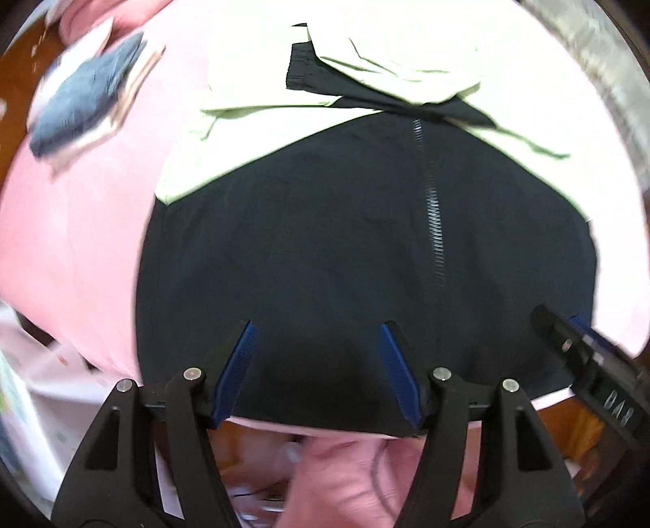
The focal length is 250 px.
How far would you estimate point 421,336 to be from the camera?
0.647ft

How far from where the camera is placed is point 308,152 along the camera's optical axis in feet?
0.782

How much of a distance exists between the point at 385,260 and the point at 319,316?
0.074 metres

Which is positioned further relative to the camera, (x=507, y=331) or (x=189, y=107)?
(x=189, y=107)

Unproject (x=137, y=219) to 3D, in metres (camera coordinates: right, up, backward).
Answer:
(-0.231, 0.055, -0.242)

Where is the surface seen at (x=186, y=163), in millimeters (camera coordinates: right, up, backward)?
(-167, 122, -252)

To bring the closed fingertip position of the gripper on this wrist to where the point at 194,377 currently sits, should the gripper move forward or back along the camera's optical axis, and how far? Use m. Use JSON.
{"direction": "back", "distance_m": 0.061}

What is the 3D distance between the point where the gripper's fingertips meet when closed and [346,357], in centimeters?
8.1

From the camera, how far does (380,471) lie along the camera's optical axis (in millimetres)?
179

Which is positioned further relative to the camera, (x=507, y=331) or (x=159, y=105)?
(x=159, y=105)

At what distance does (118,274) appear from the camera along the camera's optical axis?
230mm

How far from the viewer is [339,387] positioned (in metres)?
0.192

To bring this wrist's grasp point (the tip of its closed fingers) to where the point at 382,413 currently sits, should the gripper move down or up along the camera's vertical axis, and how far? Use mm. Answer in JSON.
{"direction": "down", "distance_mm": 95}

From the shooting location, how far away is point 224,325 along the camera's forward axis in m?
0.208

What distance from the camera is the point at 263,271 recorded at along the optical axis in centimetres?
21.5

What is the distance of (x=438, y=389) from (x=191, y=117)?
0.385 metres

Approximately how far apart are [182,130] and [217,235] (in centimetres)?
18.4

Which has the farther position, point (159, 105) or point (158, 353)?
point (159, 105)

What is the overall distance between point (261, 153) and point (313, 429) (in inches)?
10.93

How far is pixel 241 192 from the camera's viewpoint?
0.768 feet

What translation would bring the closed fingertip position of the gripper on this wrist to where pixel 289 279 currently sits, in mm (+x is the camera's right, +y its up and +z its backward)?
(-30, 22, -82)

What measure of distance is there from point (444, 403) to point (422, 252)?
167 mm

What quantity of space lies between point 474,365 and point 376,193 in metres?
0.188

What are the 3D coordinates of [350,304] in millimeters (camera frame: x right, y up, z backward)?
(22, -33, -206)

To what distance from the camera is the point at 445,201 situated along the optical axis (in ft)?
0.724
